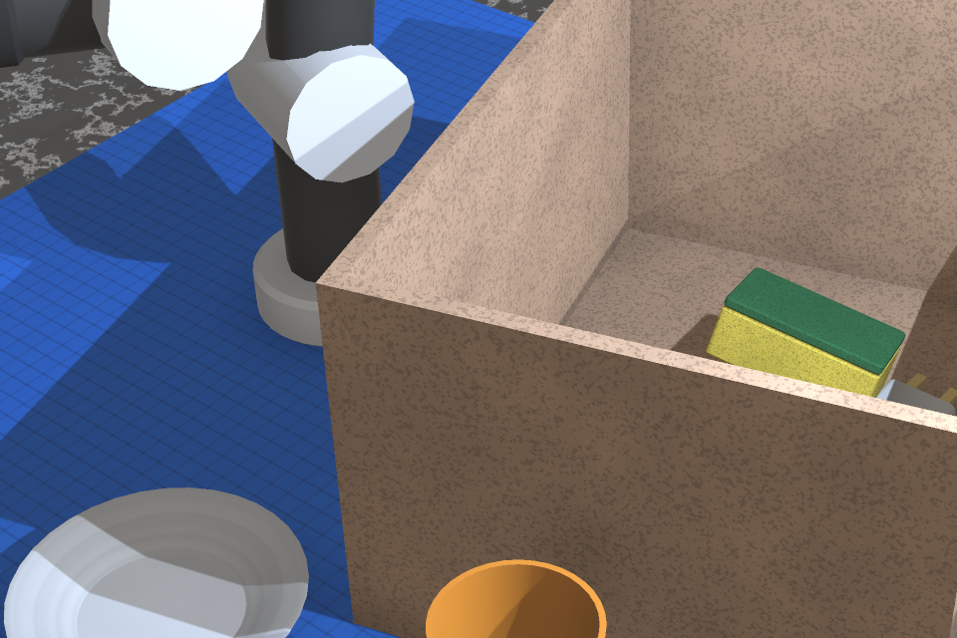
<question>Can you see whether the point at column 392, row 181 or the point at column 912, row 111 is farther from the camera?</question>
<answer>the point at column 392, row 181</answer>
<question>distance the sponge near column 802, row 336 and the point at column 354, row 209
(in cm) A rough figure will do.</question>
<answer>28 cm</answer>
<question>Camera-to-sponge near column 802, row 336 range? (in cm) A rough figure will do.</question>
<answer>105 cm</answer>
<question>Let me know the depth of the point at column 675, row 239. (in cm) A rough figure will do.</question>
<answer>125 cm</answer>
<question>Of the two, the point at column 354, row 209 and the point at column 362, row 552, which one is farther back?</question>
<answer>the point at column 354, row 209</answer>
<question>Is the point at column 358, row 152 nearer than 50 cm to the camera or not? Return a boolean.</question>
<answer>false</answer>
<question>Is the separation between the point at column 702, row 265 and the camera under 220 cm? Return a boolean.</question>
<answer>true</answer>
